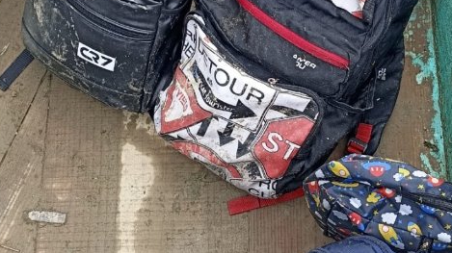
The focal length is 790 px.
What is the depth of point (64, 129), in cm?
114.0
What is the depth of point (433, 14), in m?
1.165
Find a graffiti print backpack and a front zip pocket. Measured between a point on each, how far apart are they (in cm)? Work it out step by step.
Graffiti print backpack: at (296, 26), depth: about 92.1 cm
Front zip pocket: at (234, 114), depth: about 96.2 cm
Offset across the image: about 12.4 cm
Depth offset = 96.2 - 92.1 = 4.1 cm
Distance = sqrt(offset across the image^2 + depth offset^2) = sqrt(12.4^2 + 4.1^2) = 13.1 cm
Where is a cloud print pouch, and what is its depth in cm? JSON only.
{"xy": [396, 209], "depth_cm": 94.1}
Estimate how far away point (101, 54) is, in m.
0.992
